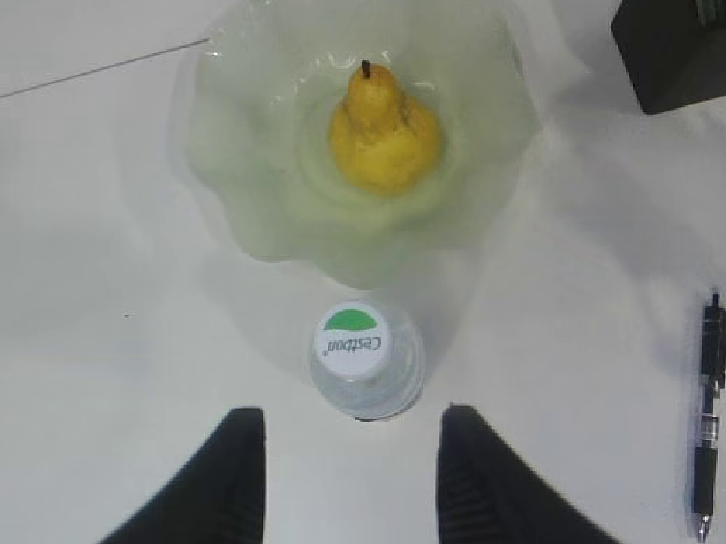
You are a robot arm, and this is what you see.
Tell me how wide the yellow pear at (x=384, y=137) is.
0.069 meters
